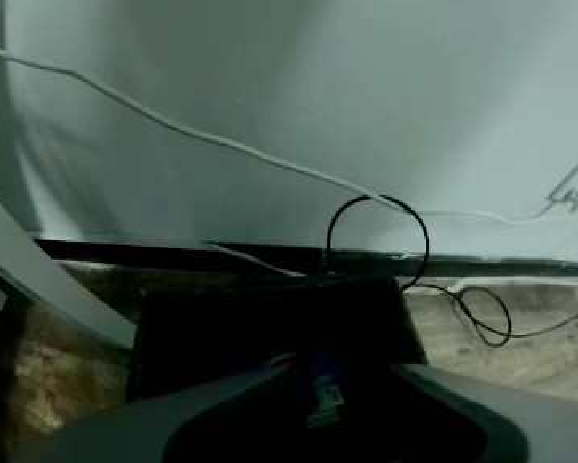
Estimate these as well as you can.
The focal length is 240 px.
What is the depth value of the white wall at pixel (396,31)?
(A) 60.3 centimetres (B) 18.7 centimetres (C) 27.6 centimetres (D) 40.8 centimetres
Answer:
(B) 18.7 centimetres
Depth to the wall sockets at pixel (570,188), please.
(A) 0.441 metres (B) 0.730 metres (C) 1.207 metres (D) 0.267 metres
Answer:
(D) 0.267 metres
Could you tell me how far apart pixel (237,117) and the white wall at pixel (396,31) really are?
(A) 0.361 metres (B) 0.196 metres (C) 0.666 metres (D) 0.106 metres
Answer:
(B) 0.196 metres
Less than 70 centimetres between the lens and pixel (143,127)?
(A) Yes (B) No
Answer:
(A) Yes
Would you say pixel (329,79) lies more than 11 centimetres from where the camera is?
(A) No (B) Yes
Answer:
(B) Yes
